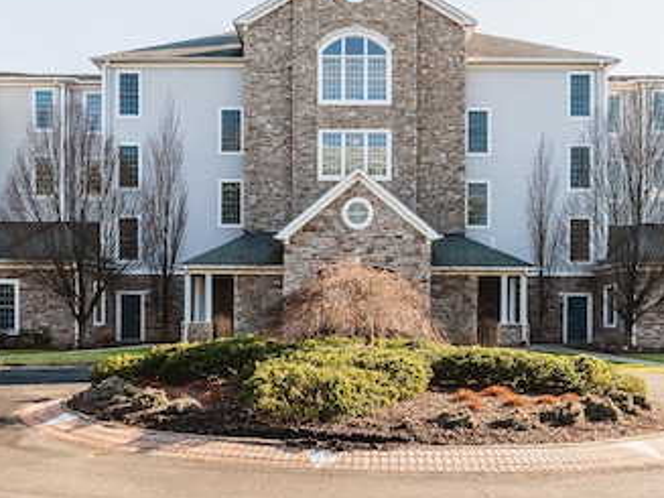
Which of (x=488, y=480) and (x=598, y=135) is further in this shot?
(x=598, y=135)

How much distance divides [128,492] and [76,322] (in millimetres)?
24328

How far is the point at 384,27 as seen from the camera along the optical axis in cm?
3185

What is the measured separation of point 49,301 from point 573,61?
76.5 ft

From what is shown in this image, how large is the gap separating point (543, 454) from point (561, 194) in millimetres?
24752

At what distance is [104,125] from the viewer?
33382 mm

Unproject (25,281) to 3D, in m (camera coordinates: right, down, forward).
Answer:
(-12.02, 1.28, 31.91)

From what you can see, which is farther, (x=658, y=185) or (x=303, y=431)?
(x=658, y=185)

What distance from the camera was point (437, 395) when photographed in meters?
12.9

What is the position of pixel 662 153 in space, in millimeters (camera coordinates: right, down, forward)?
(12816, -3694, 30942)

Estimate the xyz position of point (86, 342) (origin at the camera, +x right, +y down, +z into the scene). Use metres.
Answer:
(-9.56, 3.64, 31.58)

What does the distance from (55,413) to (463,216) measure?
2206cm

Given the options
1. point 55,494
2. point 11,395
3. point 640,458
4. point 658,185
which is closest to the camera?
point 55,494

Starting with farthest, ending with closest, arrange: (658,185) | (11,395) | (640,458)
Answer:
1. (658,185)
2. (11,395)
3. (640,458)

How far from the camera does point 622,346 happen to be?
99.9 ft

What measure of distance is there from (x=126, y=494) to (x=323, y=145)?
79.2 ft

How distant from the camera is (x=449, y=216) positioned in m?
32.4

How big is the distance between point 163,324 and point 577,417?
2388 centimetres

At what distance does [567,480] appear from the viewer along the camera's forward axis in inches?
368

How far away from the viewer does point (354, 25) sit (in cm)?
3181

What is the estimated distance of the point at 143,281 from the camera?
33404mm

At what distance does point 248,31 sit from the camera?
107ft

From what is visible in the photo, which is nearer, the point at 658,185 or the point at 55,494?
the point at 55,494
